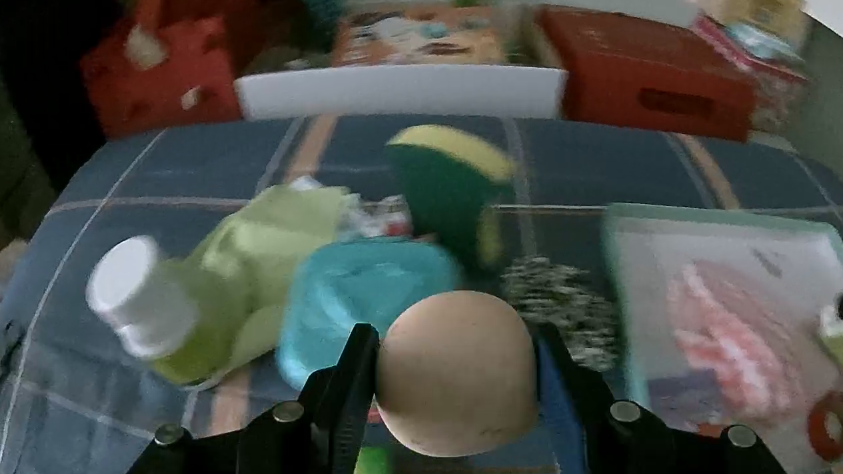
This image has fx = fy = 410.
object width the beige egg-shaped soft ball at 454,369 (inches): 1.6
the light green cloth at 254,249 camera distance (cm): 28.6
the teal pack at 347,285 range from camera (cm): 18.6
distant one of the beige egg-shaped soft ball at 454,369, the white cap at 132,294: white cap
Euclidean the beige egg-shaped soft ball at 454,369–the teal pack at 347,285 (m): 0.101
